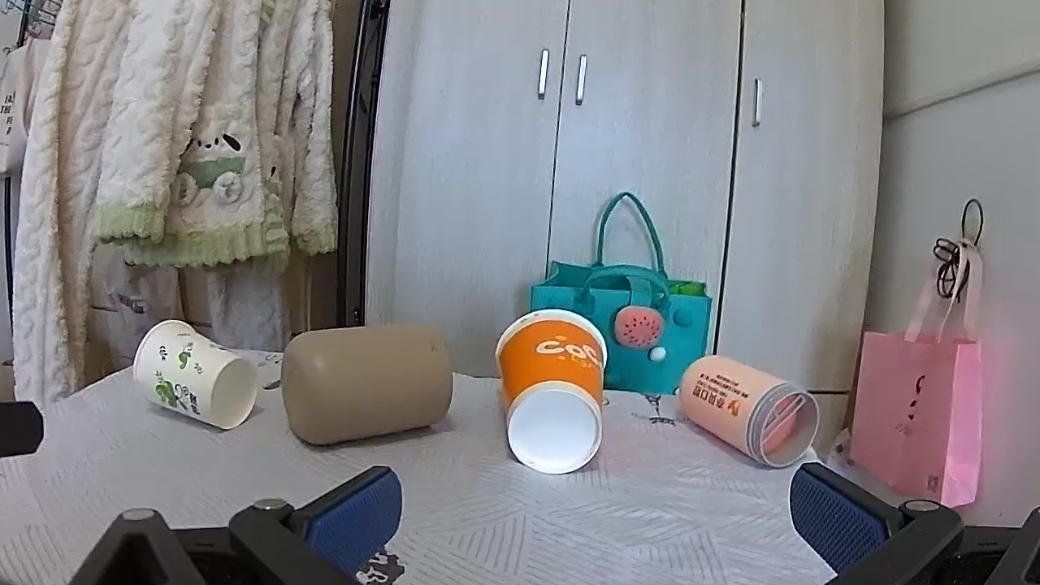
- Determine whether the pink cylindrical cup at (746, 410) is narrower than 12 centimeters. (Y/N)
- Y
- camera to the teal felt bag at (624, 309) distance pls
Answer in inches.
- Approx. 37.2 inches
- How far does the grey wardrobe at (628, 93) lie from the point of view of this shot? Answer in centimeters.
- Approx. 108.7 centimeters
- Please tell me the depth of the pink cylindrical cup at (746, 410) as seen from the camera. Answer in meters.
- Approx. 0.410 meters
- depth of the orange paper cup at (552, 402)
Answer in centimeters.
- Approx. 36.6 centimeters
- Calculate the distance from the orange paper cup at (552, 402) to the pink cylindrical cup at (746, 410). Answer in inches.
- Approx. 5.5 inches
